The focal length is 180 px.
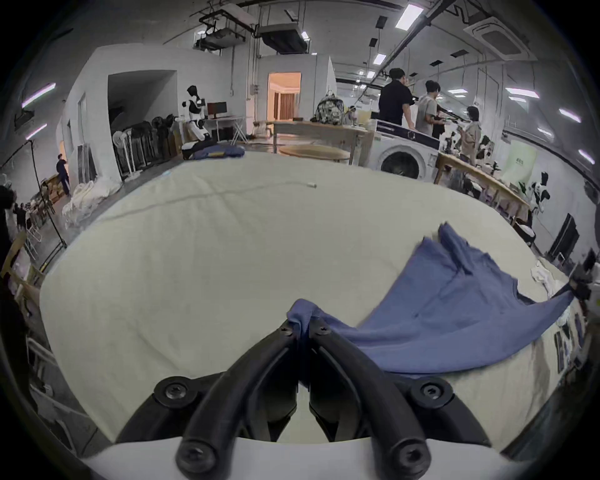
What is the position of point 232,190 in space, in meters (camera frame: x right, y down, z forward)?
(-0.194, -0.143, 0.475)

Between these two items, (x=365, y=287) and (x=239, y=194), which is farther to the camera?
(x=239, y=194)

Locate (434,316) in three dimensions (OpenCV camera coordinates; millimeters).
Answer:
(201, 114, 200)

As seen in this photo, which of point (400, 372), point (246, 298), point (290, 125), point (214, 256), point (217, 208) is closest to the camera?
point (400, 372)

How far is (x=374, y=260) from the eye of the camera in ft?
1.03

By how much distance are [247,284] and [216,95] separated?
6229mm

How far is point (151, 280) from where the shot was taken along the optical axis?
223mm

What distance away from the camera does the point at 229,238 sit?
0.32m

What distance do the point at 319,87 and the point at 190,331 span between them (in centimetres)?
657.6

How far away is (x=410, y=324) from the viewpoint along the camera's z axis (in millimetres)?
184

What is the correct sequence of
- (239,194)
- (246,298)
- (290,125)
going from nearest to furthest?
(246,298) → (239,194) → (290,125)

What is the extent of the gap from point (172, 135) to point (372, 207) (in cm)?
484.9

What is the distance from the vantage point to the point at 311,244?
332 mm

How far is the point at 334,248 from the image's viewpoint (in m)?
0.33

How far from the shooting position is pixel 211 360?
0.524 feet

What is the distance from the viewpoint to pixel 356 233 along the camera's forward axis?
37.2 centimetres

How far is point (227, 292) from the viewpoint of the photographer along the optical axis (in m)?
0.24

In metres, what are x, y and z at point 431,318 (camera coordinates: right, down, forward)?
(0.185, 0.111, 0.191)

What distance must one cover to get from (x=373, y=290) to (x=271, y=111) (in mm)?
6807

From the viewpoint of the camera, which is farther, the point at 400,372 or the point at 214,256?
the point at 214,256

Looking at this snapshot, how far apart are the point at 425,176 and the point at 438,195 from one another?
2.507ft

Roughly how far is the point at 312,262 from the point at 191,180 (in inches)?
20.50

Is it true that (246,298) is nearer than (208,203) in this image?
Yes
